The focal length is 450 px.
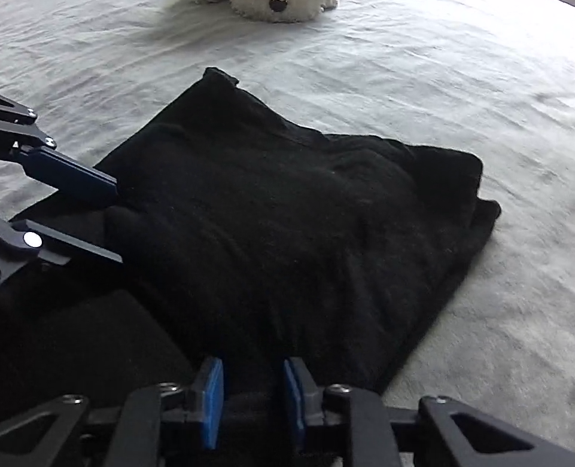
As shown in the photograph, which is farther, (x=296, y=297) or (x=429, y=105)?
(x=429, y=105)

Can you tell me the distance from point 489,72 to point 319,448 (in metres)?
0.463

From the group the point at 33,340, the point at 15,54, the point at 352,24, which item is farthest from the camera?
the point at 352,24

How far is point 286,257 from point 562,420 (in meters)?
0.142

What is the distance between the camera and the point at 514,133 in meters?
0.333

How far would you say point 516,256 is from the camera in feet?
0.735

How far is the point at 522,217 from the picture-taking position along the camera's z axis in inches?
9.85

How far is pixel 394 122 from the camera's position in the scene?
0.324 metres

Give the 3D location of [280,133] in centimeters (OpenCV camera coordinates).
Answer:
(-0.4, -6.2, 26.9)

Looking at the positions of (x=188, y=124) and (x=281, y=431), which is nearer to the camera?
(x=281, y=431)

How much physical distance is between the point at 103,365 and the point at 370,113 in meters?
0.265

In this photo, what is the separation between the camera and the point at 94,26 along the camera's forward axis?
481 millimetres

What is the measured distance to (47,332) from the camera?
0.156 m

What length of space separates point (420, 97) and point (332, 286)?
250 mm

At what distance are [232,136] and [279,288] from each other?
4.75 inches

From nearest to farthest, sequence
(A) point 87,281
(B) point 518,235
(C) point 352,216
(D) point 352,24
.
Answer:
(A) point 87,281 → (C) point 352,216 → (B) point 518,235 → (D) point 352,24

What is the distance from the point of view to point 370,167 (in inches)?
8.99

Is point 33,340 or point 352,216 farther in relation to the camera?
point 352,216

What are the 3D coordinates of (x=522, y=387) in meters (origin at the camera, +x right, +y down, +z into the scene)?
(0.102, 0.064, 0.164)

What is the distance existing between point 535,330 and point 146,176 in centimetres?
21.4

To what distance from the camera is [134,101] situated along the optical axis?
12.79 inches

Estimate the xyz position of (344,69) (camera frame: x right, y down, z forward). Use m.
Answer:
(0.055, -0.152, 0.391)

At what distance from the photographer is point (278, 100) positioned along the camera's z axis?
337 mm
